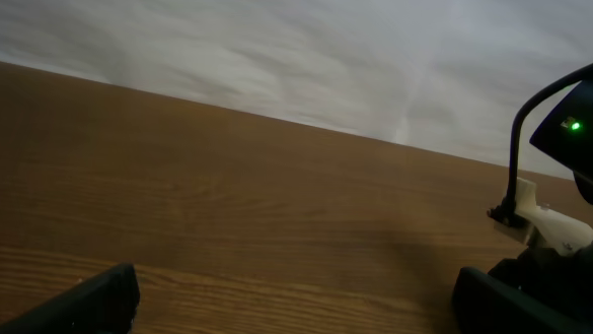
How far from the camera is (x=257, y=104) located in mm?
623

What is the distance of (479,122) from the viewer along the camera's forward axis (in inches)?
25.74

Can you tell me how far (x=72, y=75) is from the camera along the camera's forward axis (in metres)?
0.581

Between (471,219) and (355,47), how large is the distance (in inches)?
13.31

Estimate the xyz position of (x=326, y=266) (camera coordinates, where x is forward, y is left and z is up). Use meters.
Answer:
(0.340, -0.031, -0.102)

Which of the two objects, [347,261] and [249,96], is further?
[249,96]

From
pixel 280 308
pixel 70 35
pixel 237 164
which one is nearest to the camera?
pixel 280 308

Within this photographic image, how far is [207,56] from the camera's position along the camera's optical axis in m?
0.573

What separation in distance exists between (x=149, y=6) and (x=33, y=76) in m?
0.232

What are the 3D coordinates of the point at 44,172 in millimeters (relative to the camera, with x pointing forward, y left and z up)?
(355, 278, -6)

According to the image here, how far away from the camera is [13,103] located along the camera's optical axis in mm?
457

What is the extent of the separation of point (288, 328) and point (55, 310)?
22.9cm

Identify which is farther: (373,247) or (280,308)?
(373,247)

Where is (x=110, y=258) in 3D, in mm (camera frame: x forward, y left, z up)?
(285, 163, -80)

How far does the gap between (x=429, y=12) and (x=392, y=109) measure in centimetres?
17.4

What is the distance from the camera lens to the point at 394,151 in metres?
0.636

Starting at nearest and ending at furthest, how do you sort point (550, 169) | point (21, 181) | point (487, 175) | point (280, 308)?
point (280, 308) < point (21, 181) < point (487, 175) < point (550, 169)

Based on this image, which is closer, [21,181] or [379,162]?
[21,181]

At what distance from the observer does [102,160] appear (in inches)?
15.59

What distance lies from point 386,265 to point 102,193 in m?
0.318

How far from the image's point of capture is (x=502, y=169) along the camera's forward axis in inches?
27.28

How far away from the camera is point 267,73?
1.949ft

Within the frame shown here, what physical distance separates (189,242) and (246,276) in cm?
6.8
